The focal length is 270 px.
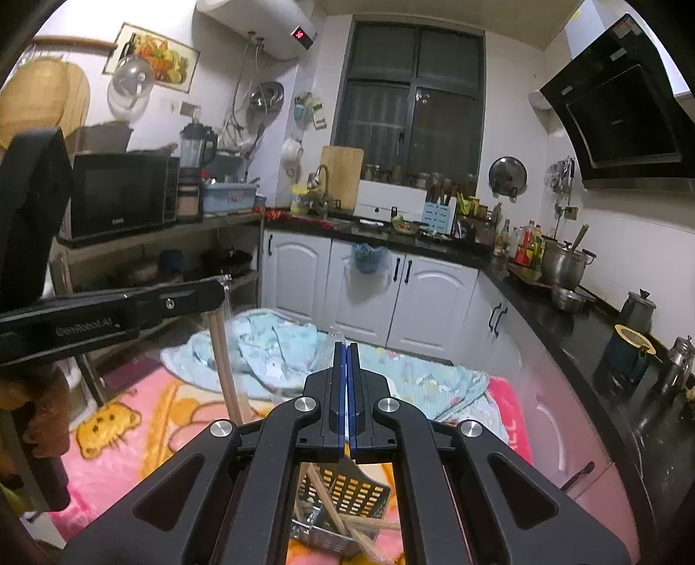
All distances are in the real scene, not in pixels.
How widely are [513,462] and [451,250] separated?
4.878 ft

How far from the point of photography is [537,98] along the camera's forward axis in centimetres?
118.2

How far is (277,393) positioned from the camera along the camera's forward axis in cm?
47.6

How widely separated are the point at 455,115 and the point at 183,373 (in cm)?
221.0

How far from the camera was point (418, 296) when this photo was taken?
1419 millimetres

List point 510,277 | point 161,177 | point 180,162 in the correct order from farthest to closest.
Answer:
point 510,277 > point 180,162 > point 161,177

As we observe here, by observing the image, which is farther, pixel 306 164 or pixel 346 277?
pixel 306 164

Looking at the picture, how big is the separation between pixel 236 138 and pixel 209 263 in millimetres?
870

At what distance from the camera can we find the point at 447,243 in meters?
1.61

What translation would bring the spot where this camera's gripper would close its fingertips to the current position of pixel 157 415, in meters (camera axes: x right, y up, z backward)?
(-0.343, -0.202, -0.226)

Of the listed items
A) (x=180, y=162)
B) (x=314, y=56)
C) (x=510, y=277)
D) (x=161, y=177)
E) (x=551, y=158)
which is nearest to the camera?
(x=161, y=177)

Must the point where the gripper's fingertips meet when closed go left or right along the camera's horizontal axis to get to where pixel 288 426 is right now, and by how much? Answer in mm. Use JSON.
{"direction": "left", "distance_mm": 17}

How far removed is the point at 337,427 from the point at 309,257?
1.47 m

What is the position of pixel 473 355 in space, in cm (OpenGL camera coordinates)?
(60.8, -33.2, -113.4)

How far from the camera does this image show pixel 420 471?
5.1cm

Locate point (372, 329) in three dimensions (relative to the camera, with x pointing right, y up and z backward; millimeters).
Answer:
(162, -260, -1563)

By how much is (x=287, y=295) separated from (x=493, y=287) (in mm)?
1164

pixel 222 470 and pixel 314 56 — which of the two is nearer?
pixel 222 470

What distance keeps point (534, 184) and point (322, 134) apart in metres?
1.64

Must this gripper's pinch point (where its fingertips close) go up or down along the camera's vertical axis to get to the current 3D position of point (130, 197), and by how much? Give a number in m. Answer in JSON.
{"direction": "up", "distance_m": 0.325}

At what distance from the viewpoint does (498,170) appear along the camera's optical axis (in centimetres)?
152.3

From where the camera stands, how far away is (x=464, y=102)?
5.070 ft

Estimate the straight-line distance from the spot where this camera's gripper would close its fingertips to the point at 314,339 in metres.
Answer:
0.50

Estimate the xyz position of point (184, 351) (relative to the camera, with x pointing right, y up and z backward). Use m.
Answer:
(-0.369, -0.152, -0.522)

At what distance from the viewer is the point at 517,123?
1395mm

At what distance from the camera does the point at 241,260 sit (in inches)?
56.79
